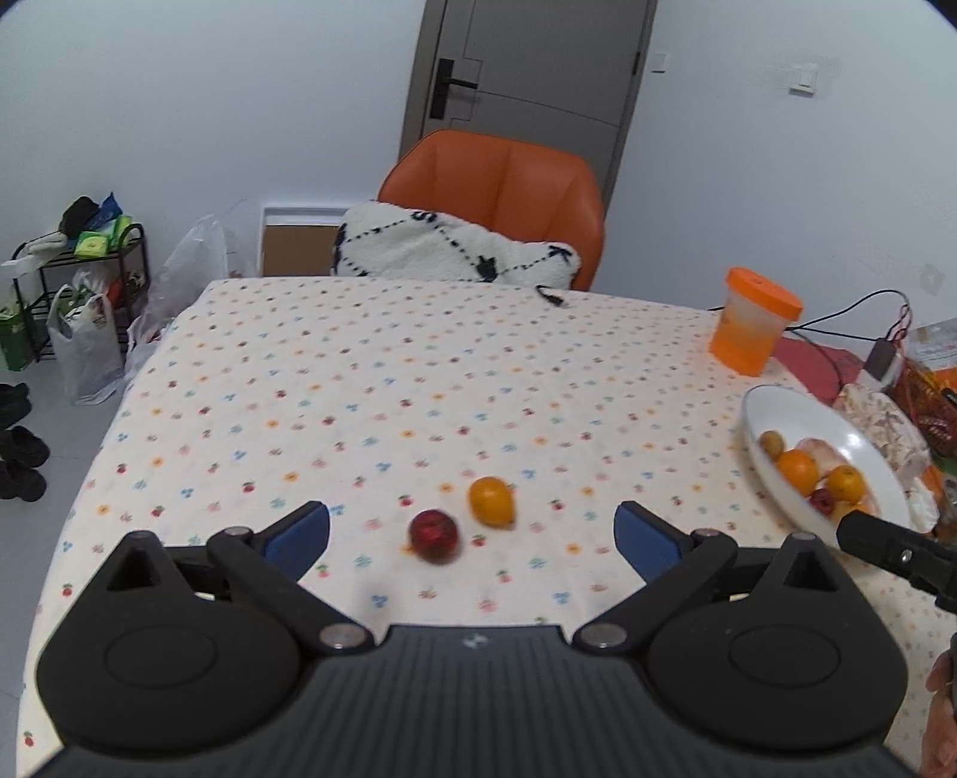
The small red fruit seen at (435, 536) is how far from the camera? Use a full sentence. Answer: In this image, the depth of the small red fruit seen at (435, 536) is roughly 20.5 centimeters.
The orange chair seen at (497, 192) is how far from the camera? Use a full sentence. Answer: In this image, the depth of the orange chair seen at (497, 192) is roughly 89.9 centimeters.
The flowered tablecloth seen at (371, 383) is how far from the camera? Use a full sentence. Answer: In this image, the depth of the flowered tablecloth seen at (371, 383) is roughly 32.1 centimeters.
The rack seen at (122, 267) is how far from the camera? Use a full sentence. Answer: In this image, the depth of the rack seen at (122, 267) is roughly 117.6 centimeters.
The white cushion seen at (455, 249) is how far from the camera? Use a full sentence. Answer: In this image, the depth of the white cushion seen at (455, 249) is roughly 81.4 centimeters.
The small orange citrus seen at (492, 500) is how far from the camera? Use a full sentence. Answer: In this image, the depth of the small orange citrus seen at (492, 500) is roughly 23.1 centimeters.
